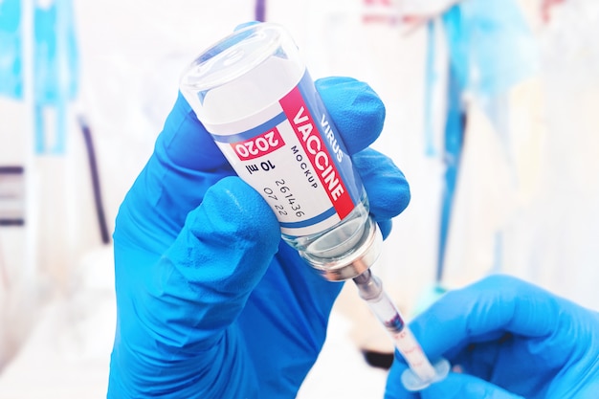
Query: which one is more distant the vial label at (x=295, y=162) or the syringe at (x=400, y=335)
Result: The syringe, I'd say.
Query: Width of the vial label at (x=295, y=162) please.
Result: I'd put it at 24 millimetres.
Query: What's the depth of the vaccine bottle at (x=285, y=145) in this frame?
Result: Roughly 118 millimetres from the viewpoint.
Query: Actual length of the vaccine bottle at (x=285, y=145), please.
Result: Maybe 48 millimetres.
